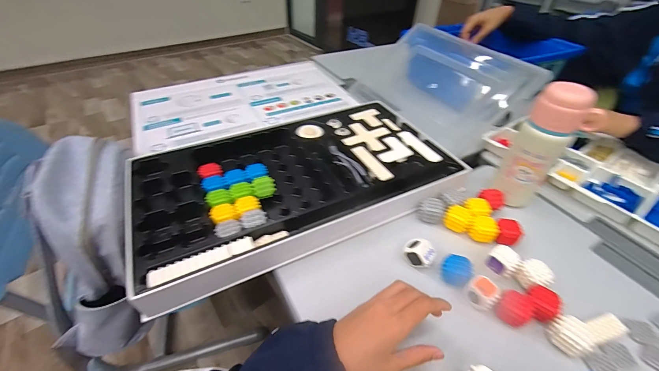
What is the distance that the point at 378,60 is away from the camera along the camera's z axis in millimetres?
872

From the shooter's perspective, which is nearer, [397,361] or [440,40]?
[397,361]

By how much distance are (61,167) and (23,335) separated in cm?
79.0

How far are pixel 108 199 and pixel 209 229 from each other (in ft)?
0.578

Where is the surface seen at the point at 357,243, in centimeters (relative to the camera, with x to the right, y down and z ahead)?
(4.6, 9.4, 47.6)

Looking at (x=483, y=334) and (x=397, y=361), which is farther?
(x=483, y=334)

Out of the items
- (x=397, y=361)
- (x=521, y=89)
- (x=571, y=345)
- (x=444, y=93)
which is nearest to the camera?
(x=397, y=361)

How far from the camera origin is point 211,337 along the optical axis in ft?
3.088

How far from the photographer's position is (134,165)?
0.508 m

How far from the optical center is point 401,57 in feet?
2.692

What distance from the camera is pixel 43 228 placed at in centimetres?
42.9

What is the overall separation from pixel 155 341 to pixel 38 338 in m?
0.333

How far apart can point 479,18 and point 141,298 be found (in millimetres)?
995

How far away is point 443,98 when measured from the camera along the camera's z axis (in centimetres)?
72.8

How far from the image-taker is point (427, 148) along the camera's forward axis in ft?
1.882

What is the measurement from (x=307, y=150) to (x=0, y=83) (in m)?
2.576

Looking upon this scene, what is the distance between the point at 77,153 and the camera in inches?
19.53

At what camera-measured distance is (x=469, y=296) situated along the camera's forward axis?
0.392 metres

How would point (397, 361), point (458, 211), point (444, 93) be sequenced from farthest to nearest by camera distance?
point (444, 93), point (458, 211), point (397, 361)

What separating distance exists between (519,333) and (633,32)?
936 mm

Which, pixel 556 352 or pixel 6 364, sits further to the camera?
pixel 6 364

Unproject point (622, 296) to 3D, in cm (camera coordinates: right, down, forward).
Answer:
(40.9, 15.6, 40.8)

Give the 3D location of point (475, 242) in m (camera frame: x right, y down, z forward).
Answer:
(0.234, 0.091, 0.468)
